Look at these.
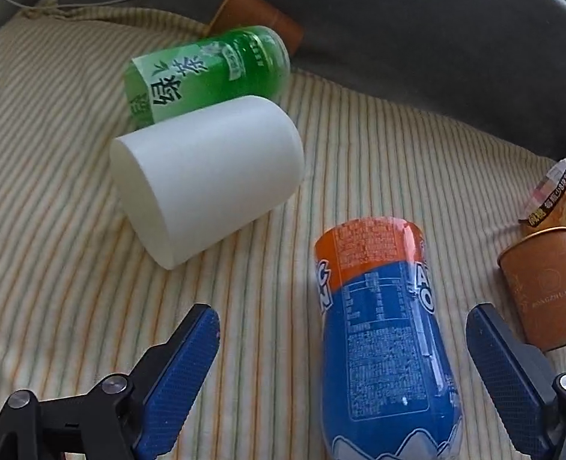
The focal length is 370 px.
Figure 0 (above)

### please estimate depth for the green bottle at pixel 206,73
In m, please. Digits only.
0.23

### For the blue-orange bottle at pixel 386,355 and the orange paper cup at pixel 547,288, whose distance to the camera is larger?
orange paper cup

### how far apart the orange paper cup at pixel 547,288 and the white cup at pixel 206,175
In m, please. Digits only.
0.23

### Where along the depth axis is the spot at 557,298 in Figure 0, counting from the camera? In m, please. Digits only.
0.20

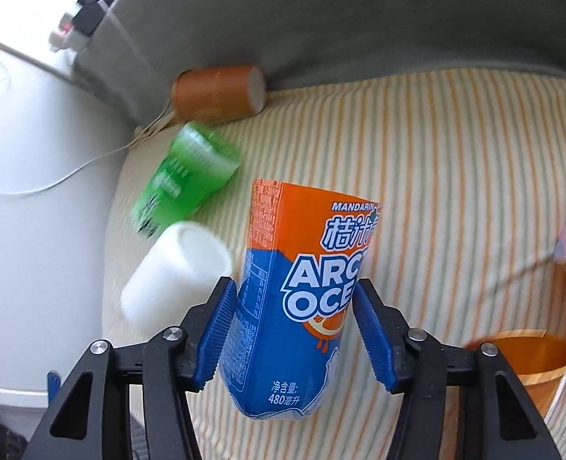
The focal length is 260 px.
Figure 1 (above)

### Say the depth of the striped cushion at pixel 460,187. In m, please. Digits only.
0.13

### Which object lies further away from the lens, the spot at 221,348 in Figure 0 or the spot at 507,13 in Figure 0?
spot at 507,13 in Figure 0

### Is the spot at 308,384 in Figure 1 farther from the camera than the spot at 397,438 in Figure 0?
no

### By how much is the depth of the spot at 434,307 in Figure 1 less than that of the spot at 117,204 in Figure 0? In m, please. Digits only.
0.09

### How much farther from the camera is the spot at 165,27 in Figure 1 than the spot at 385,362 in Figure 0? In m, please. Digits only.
0.04

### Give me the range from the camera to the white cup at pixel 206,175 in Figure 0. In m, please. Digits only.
0.17

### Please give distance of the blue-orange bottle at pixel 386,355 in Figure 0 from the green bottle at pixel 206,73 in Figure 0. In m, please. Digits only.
0.20

